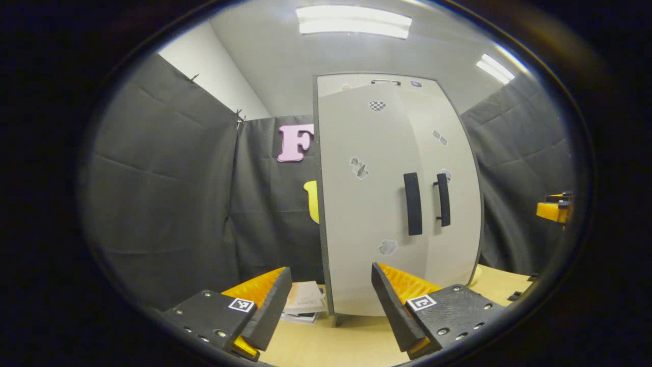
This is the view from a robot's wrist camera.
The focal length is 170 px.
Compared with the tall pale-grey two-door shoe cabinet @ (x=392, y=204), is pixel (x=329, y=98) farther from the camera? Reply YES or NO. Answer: YES.
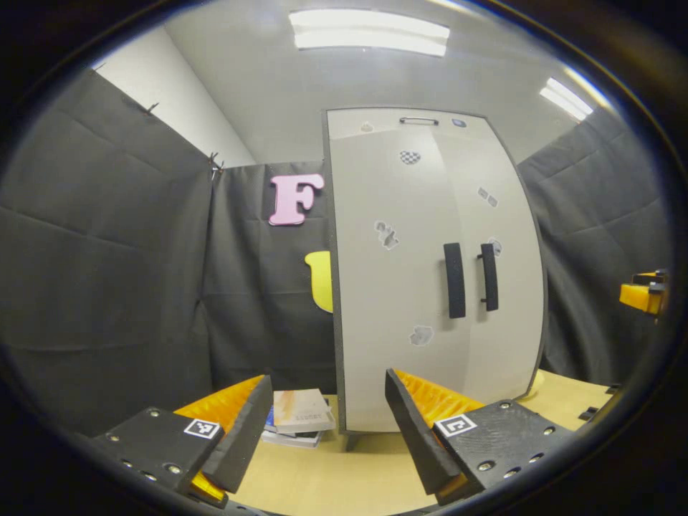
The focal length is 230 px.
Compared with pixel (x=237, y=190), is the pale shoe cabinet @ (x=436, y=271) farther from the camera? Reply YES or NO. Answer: NO.
